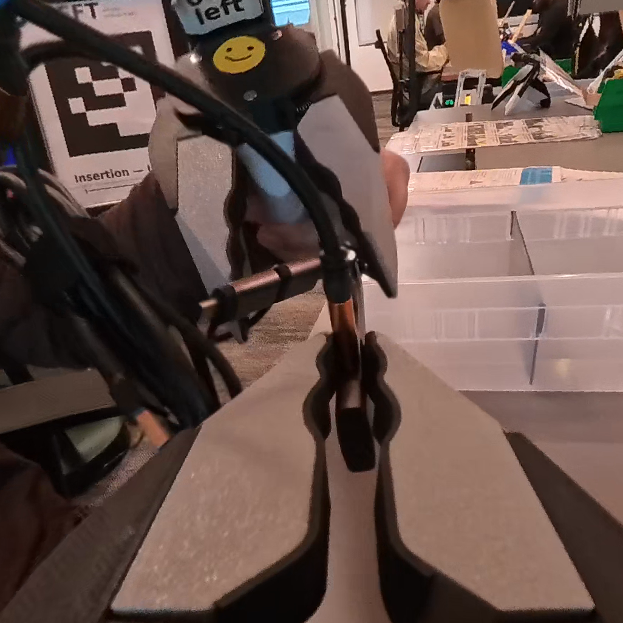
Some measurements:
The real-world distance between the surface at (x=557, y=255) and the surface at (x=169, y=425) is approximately 46.4 cm.
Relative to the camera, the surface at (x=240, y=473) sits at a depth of 8.3 cm.
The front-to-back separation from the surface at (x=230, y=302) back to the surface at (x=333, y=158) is 7.9 cm.
